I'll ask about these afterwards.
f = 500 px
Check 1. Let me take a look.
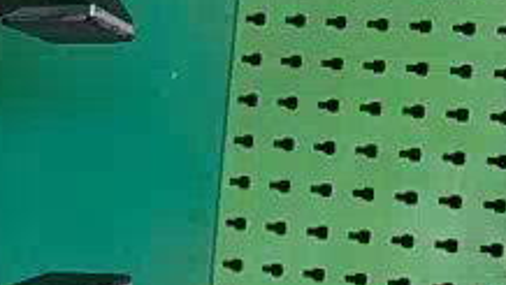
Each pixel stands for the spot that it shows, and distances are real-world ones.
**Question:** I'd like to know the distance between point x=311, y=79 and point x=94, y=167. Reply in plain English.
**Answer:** About 29.3 cm, straight-line.

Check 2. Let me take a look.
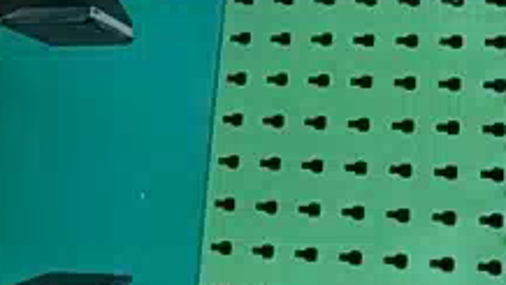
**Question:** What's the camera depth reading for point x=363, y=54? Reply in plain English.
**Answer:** 59.5 cm, roughly.

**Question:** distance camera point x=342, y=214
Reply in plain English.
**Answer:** Approximately 57.5 cm.

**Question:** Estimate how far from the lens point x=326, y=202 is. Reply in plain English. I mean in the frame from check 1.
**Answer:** The depth is 60.6 cm.

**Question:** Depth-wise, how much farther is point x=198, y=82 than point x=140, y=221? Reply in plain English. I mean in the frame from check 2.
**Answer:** Just about 10.5 cm.

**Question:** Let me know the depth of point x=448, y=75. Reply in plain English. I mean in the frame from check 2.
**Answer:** Roughly 55.7 cm.

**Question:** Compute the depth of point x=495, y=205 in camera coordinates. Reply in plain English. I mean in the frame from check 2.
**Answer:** About 52.0 cm from the camera.

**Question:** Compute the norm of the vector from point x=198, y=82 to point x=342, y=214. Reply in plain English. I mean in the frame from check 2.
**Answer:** About 22.8 cm apart.

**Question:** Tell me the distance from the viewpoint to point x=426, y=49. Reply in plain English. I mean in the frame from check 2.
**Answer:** Somewhere near 57.2 cm.

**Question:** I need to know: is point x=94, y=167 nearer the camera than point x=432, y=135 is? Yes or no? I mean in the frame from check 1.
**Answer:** yes

